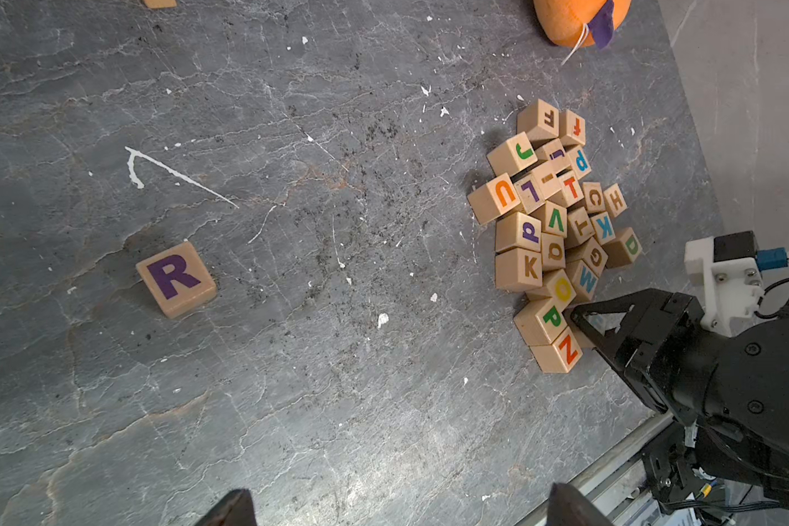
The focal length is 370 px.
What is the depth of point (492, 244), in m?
0.356
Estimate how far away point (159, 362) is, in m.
0.221
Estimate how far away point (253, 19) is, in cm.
27.8
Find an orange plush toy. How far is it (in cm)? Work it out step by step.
Pixel: (581, 11)
Opposite edges: (537, 15), (625, 15)
Span in pixels = 625 - 537 = 88 px
Real span ≈ 8.9 cm
Depth = focal length · real span / span in pixels = 370 · 8.9 / 88 = 37.4 cm
